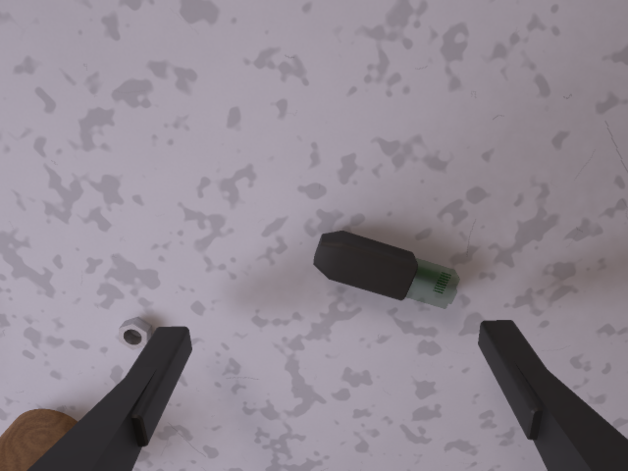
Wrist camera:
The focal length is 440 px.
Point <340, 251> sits 133 mm from the camera.
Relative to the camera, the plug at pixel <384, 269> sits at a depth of 134 mm.
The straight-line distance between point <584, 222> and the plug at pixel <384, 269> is 67 mm.
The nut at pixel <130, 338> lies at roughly 160 mm from the camera.
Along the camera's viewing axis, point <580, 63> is 122 mm out.
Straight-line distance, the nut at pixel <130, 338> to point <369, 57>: 124 mm.
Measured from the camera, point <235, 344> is 162 mm away.
